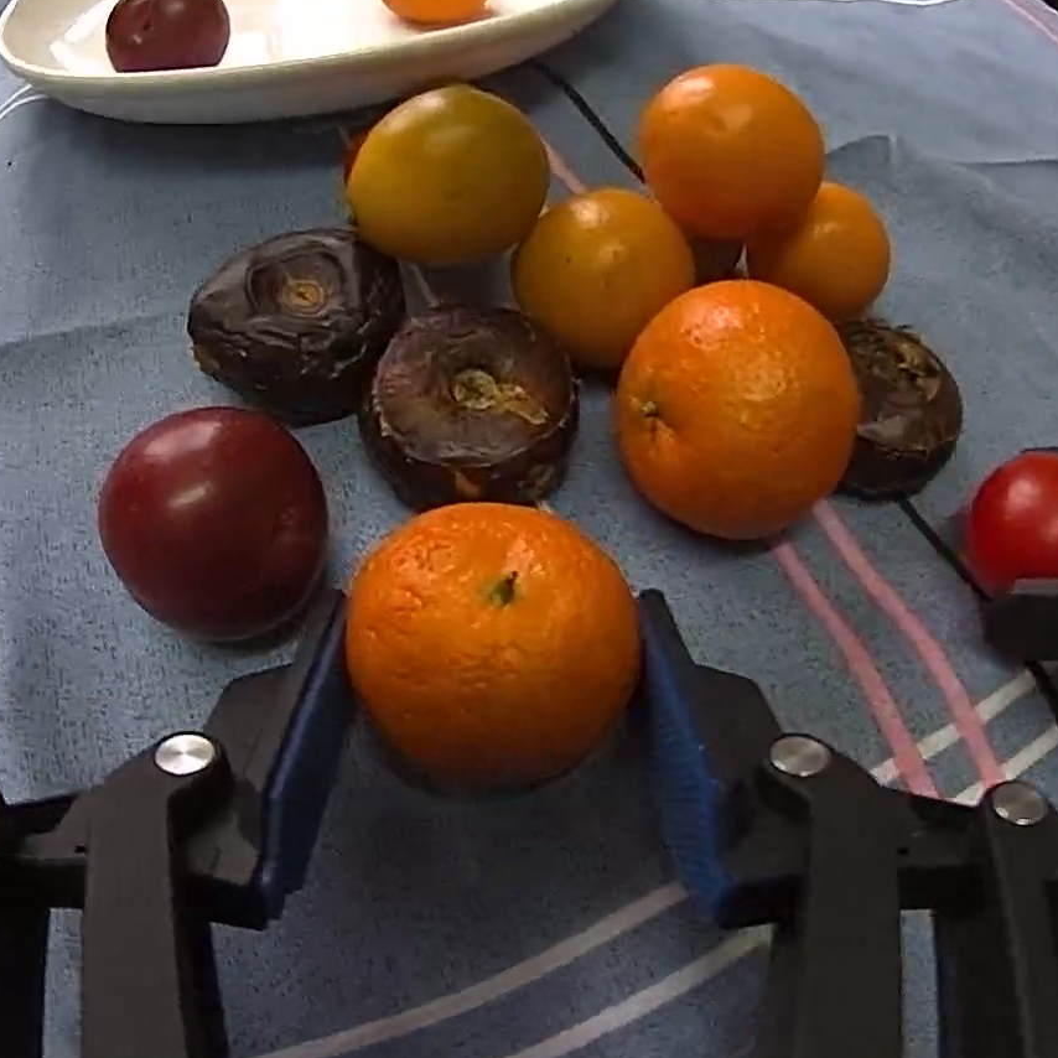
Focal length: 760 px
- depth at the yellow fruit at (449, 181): 14 centimeters.
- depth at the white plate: 18 centimeters.
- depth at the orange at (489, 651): 9 centimeters.
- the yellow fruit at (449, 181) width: 4 centimeters.
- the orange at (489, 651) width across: 4 centimeters.
